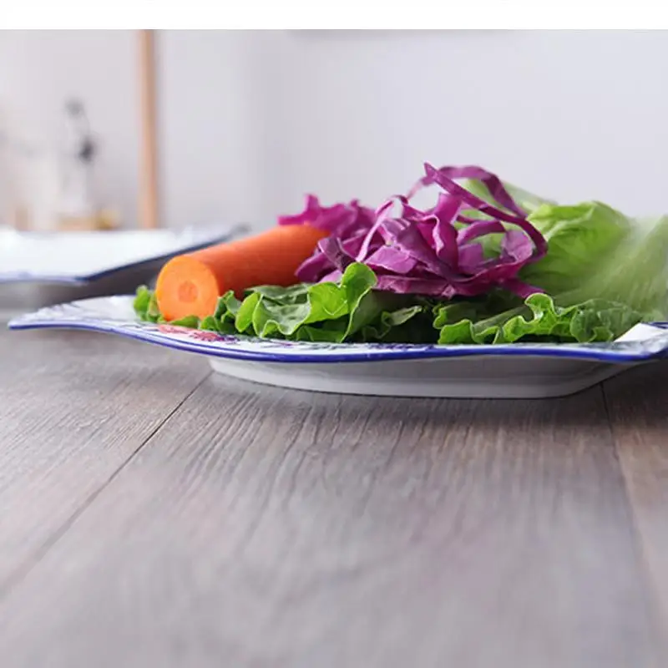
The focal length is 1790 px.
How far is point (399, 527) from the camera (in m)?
0.62
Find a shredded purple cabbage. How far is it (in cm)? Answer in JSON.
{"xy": [426, 239], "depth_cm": 80.9}
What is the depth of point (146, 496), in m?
0.65
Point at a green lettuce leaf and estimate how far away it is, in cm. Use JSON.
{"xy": [537, 322], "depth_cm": 75.6}
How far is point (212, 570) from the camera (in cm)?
58.6
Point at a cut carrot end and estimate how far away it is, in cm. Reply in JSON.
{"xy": [186, 289], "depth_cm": 85.9}
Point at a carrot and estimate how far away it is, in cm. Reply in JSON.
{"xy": [232, 270], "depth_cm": 86.2}
